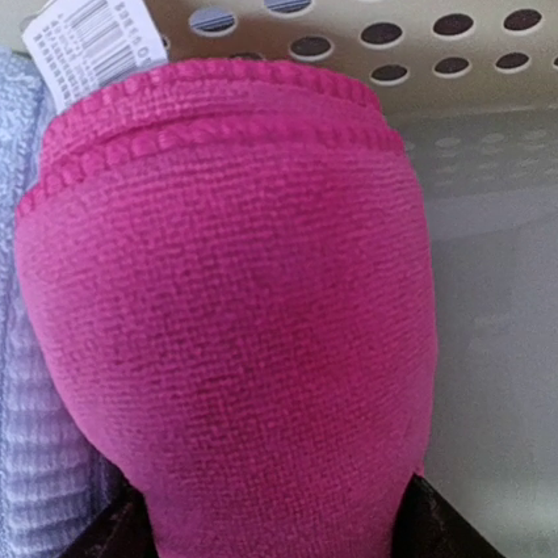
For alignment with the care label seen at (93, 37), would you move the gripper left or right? left
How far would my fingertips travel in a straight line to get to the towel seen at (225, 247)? 6.6cm
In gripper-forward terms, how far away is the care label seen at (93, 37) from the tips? 1.3cm
